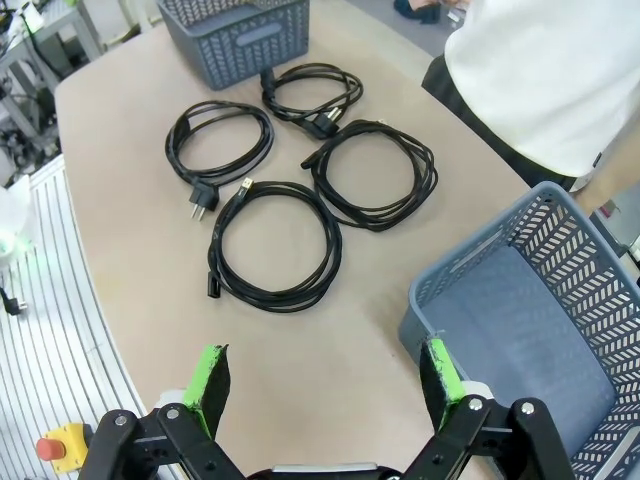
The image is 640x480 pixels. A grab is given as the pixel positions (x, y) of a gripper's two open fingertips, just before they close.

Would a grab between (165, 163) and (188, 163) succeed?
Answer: Yes

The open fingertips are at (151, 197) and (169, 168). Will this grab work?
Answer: No

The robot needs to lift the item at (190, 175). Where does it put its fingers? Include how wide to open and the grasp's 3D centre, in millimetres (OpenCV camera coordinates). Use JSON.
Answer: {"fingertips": [[165, 169], [188, 158]], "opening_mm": 38, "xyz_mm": [-214, -125, 502]}

